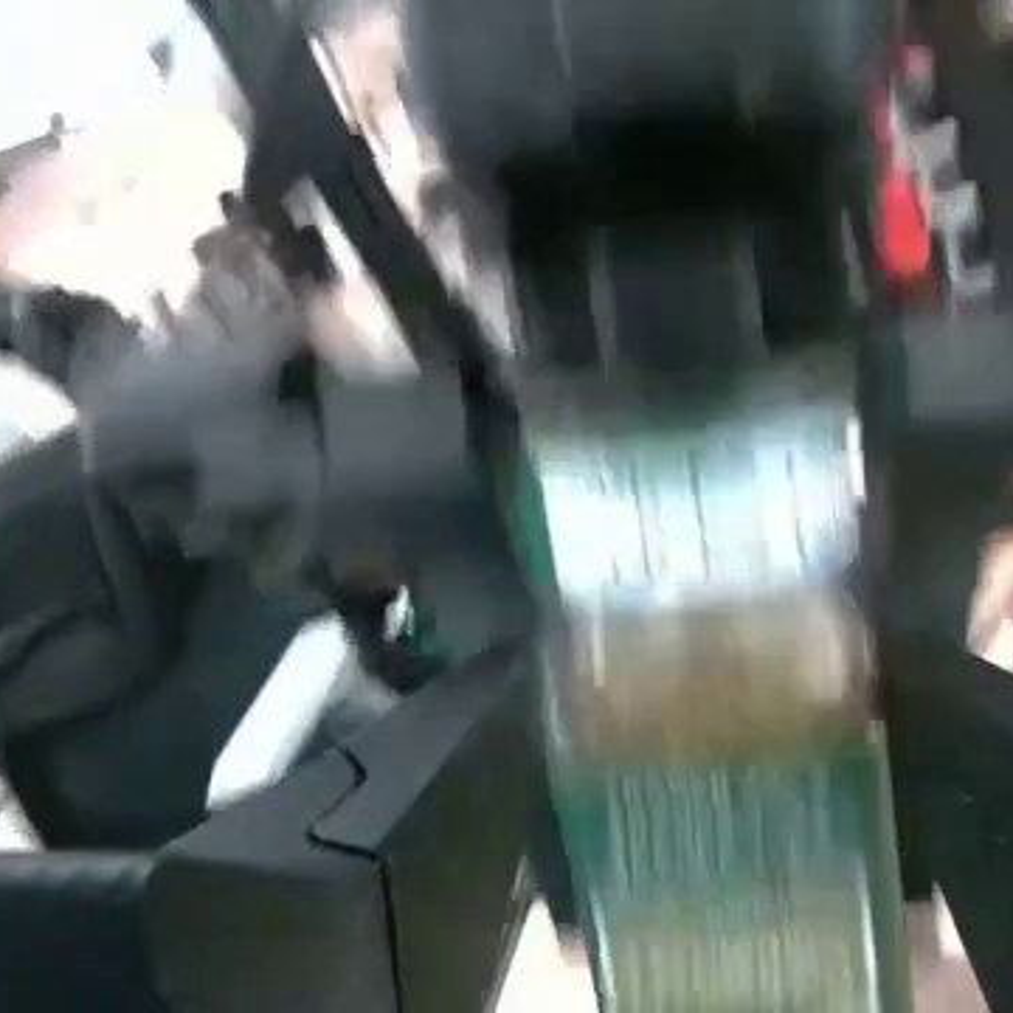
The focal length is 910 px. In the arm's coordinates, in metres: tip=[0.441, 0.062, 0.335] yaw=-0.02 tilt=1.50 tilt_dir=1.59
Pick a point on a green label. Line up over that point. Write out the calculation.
Green label: at (699, 702)
Where the gripper would land: (708, 667)
Offset right in the picture ≈ -0.001 m
Offset up in the picture ≈ -0.011 m
Picture right, in the arm's axes = (cos(yaw), sin(yaw)) = (cos(-0.02), sin(-0.02)) = (1.000, -0.020)
Picture up, in the arm's axes = (-sin(yaw), cos(yaw)) = (0.020, 1.000)
Move = offset right × picture right + offset up × picture up = -0.001 × (1.000, -0.020) + (-0.011) × (0.020, 1.000) = (-0.001, -0.011) m
New position = tip + move = (0.441, 0.062) + (-0.001, -0.011) = (0.440, 0.051) m
Distance to move = √((-0.001)² + (-0.011)²) = 0.011 m
Lined up to begin with (within 0.02 m)? 0.011 < 0.02, so yes
